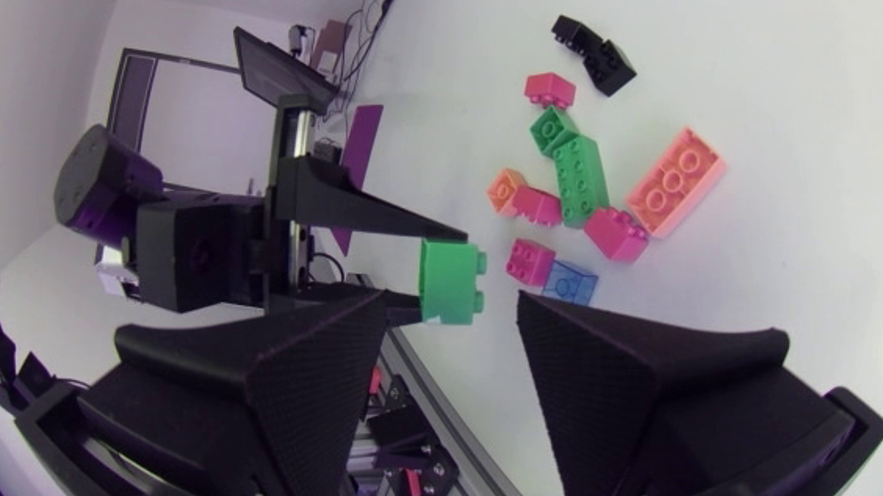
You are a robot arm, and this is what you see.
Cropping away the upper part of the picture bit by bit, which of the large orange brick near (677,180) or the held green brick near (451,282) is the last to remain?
the held green brick
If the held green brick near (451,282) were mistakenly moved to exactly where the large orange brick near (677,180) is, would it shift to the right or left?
right
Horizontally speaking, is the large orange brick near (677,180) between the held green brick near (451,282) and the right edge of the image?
yes
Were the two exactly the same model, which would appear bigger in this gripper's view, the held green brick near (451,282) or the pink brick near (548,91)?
the held green brick
